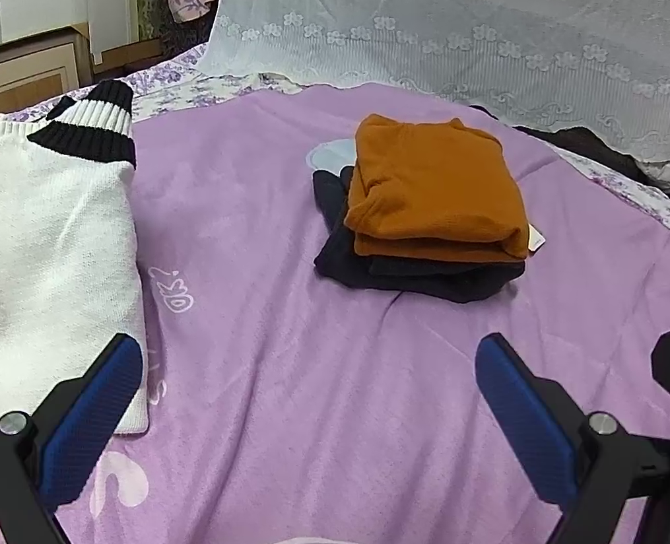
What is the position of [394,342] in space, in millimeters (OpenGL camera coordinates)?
(46, -56, -311)

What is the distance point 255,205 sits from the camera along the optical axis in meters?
0.440

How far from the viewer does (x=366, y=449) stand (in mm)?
241

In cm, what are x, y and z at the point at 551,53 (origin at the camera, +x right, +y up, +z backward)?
(43.5, 41.0, -62.4)

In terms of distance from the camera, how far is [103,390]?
0.083m

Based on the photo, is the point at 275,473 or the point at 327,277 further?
the point at 327,277

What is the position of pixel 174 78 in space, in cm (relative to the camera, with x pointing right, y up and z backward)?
(-35.7, 42.5, -77.6)

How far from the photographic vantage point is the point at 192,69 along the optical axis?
828 mm

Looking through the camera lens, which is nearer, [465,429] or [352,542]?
[352,542]

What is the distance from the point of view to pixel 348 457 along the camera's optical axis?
236mm

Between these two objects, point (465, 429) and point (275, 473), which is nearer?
point (275, 473)

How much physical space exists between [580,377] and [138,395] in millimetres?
354

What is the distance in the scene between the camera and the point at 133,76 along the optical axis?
0.756m

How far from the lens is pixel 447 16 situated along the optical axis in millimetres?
682

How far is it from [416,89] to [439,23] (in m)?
0.159

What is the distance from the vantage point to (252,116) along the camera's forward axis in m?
0.625

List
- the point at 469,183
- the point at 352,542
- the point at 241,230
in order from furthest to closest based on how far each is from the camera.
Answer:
the point at 241,230 > the point at 469,183 > the point at 352,542

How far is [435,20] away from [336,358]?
2.402 ft

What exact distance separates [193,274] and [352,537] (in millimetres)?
255

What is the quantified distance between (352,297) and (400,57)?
2.157 feet

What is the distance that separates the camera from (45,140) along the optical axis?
0.209 meters

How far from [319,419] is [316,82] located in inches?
29.71

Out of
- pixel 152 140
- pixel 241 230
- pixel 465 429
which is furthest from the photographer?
pixel 152 140
